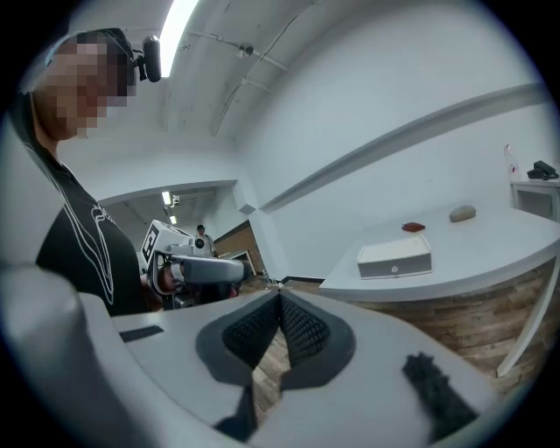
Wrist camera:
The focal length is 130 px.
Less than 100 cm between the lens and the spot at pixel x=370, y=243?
Yes.
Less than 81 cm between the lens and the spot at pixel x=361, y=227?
No.
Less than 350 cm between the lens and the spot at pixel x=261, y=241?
Yes.
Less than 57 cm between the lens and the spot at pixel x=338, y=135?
No.
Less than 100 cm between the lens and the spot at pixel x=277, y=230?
No.
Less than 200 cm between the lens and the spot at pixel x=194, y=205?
No.
